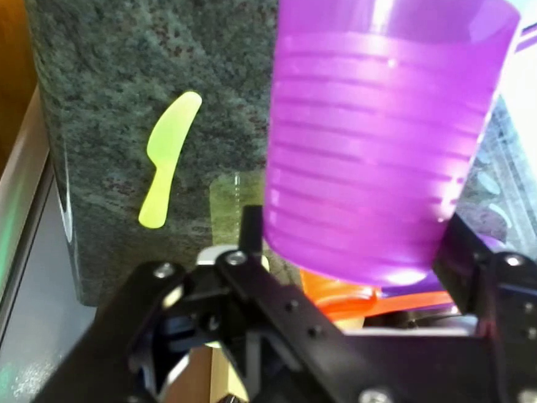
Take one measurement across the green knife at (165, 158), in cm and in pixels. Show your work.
Real size ≈ 2.3 cm
Opposite edges: (146, 152), (177, 162)
Size in pixels = √((177 - 146)² + (162 - 152)²) = 33 px
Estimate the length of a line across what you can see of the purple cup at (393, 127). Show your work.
Real size ≈ 6.2 cm
Opposite edges: (271, 97), (477, 149)
Size in pixels = √((477 - 271)² + (149 - 97)²) = 212 px
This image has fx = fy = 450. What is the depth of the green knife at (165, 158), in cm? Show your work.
Distance = focal length × real size / size in pixels = 450 × 2.3 / 33 = 31.4 cm
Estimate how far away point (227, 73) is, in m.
0.26
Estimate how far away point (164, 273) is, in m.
0.11
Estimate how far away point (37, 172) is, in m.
0.72
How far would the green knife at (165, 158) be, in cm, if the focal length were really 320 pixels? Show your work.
Distance = focal length × real size / size in pixels = 320 × 2.3 / 33 = 22.3 cm
